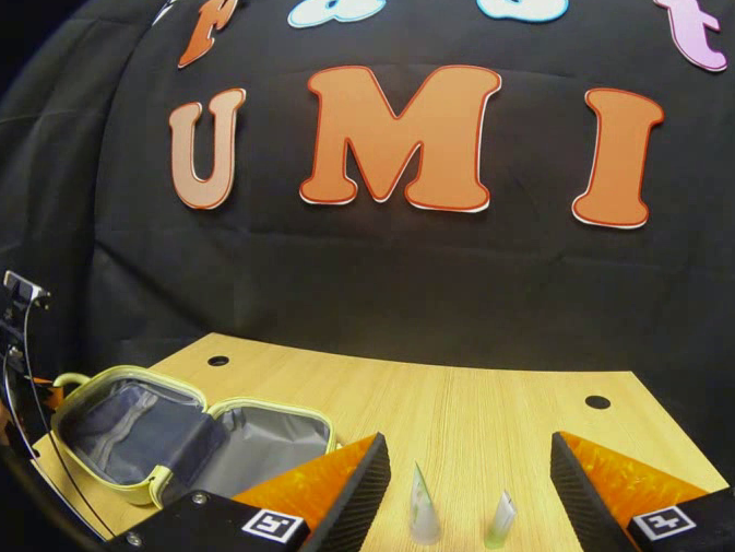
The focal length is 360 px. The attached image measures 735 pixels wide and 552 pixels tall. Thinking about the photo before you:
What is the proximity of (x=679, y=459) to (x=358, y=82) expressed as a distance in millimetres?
920

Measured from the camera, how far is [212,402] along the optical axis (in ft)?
1.93

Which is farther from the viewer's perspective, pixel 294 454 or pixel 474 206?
pixel 474 206

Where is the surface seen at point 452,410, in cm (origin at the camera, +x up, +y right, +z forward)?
(-26.8, 14.3, 58.1)

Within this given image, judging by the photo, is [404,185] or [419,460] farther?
[404,185]

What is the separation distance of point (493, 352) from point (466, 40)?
66.1 centimetres

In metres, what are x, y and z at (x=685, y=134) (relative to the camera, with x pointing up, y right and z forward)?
(0.303, 0.510, 0.391)

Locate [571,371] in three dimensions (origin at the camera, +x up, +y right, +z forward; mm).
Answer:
(-223, 422, 641)

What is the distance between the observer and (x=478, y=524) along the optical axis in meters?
0.33

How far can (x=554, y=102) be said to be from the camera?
1.506 ft

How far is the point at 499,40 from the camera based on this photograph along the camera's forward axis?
1.473 feet

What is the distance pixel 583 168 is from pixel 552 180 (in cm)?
6.0

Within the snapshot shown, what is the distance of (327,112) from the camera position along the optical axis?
22.84 inches

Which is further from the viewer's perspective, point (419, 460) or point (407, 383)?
point (407, 383)

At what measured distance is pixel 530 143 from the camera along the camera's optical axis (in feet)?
1.64

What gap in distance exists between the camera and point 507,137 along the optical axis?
0.51 meters

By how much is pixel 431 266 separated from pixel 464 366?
0.26 metres

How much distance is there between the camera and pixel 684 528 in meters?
0.04

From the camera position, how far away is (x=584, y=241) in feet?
1.73

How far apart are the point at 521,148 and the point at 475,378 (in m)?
0.50

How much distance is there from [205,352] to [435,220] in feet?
2.02
